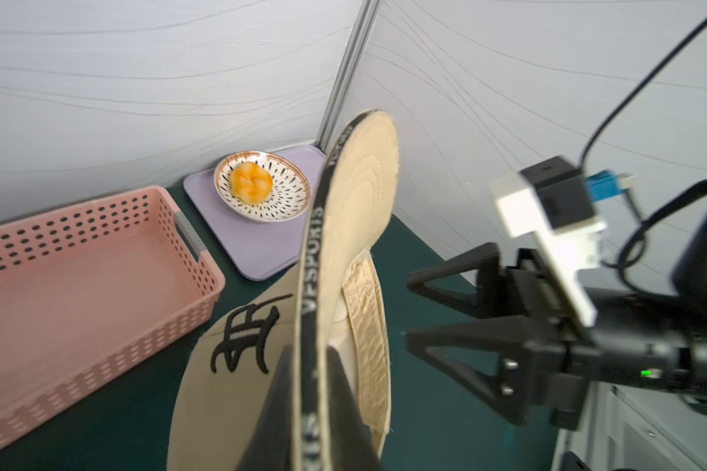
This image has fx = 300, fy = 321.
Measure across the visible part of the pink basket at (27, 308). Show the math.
True size ≈ 21.5 cm
Opposite edges: (11, 223), (65, 408)
Size in the image = √((65 − 11)² + (408 − 223)²) = 193 px
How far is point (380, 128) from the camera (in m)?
0.136
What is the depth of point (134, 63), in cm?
45.0
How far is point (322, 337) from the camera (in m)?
0.067
